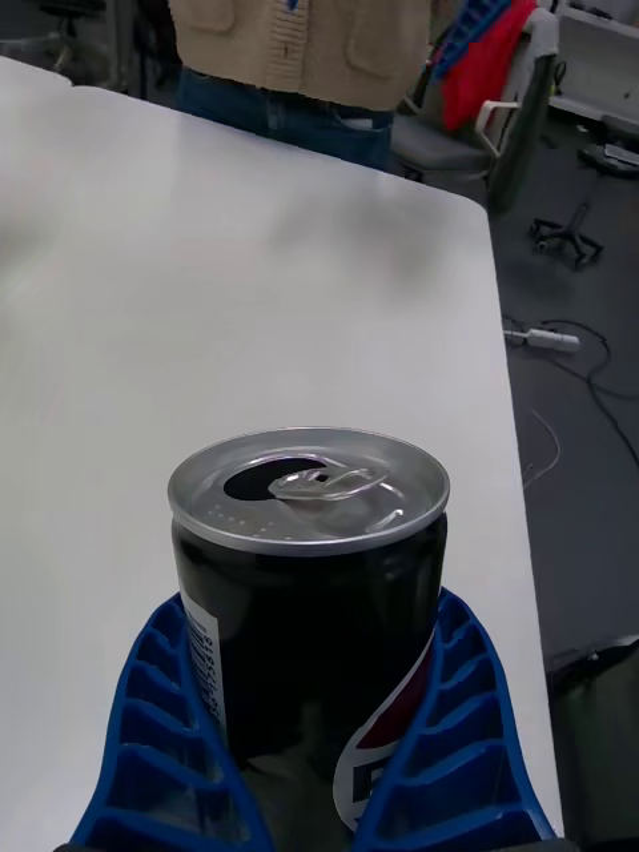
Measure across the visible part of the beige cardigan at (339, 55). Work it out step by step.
Actual size ≈ 33.5 cm
Edges: (180, 55), (426, 55)
Apparent size = 426 − 180 = 246 px
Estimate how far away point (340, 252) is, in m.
0.541
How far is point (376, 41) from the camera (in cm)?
63.6
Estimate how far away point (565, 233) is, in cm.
265.5
